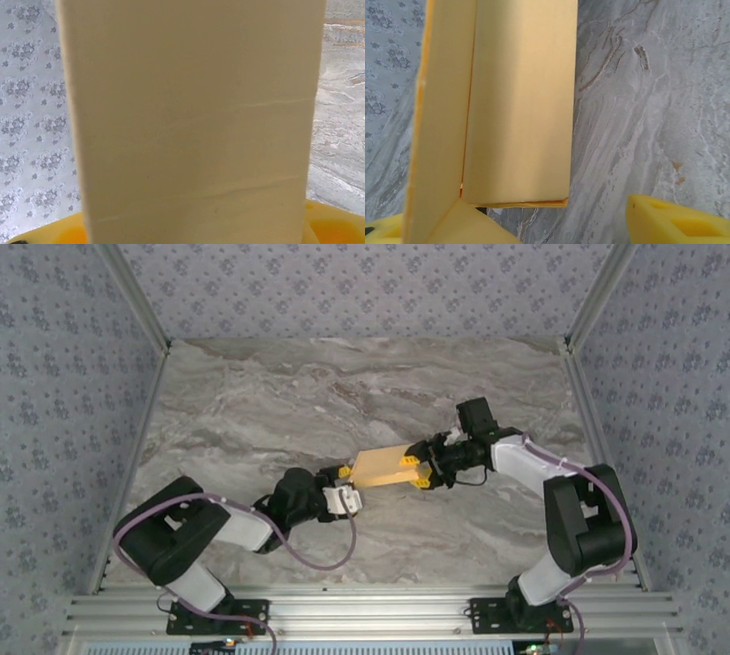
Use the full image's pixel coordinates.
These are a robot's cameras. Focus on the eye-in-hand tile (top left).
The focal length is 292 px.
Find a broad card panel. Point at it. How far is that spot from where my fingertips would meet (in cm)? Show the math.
Where the fingertips would meet: pixel (206, 206), depth: about 9.3 cm
Broad card panel: pixel (195, 88), depth: about 5.3 cm
Ahead = object depth - fingertip depth = 5.3 - 9.3 = -4.0 cm
Right of the fingertips: about -0.3 cm
Down from the fingertips: about -3.7 cm
Total distance = sqrt(ahead^2 + right^2 + down^2) = sqrt((-4.0)^2 + (-0.3)^2 + (-3.7)^2) = 5.5 cm
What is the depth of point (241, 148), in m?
0.057
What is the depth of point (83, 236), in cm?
6.9
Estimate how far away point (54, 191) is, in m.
0.688
